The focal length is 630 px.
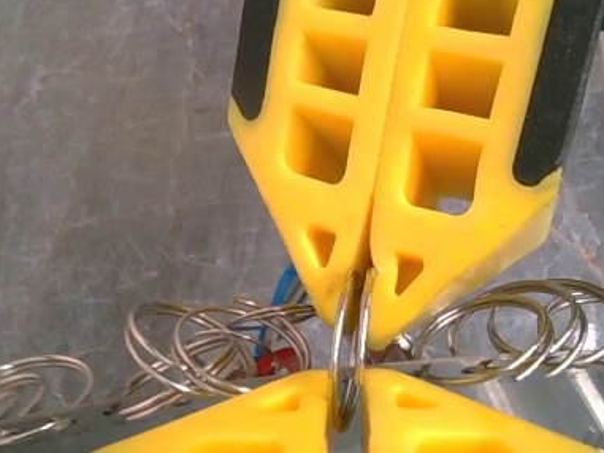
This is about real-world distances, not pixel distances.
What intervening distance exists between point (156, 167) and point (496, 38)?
27.6 cm

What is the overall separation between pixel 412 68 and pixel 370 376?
43 millimetres

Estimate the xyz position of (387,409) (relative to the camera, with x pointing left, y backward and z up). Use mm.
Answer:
(-11, -78, -22)

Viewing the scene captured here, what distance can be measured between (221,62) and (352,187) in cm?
30.5

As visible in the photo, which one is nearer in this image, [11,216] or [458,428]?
[458,428]

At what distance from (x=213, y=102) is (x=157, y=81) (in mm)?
38

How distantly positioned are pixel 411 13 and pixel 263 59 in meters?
0.024

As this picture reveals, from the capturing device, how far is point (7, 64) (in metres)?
0.379

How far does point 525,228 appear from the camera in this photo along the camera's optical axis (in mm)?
84

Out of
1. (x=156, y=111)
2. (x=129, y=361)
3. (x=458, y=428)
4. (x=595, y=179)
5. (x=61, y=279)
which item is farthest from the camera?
(x=156, y=111)

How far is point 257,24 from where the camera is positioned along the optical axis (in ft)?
0.308

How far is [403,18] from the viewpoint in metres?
0.085

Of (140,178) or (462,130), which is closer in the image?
(462,130)

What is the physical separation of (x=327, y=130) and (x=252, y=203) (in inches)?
8.94

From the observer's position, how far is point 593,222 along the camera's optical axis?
1.022ft

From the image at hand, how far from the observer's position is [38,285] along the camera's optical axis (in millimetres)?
302

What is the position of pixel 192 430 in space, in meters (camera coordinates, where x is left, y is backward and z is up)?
(0.012, -0.075, -0.023)

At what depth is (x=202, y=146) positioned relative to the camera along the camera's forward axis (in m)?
0.343

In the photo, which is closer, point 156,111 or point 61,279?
point 61,279

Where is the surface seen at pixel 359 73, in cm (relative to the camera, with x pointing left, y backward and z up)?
(-0.9, -9.6, 2.4)

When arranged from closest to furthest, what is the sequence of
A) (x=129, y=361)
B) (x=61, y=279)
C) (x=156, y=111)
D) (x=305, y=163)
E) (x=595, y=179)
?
(x=305, y=163) → (x=129, y=361) → (x=61, y=279) → (x=595, y=179) → (x=156, y=111)

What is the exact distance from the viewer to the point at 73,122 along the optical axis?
354 mm

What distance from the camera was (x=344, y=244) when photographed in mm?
93
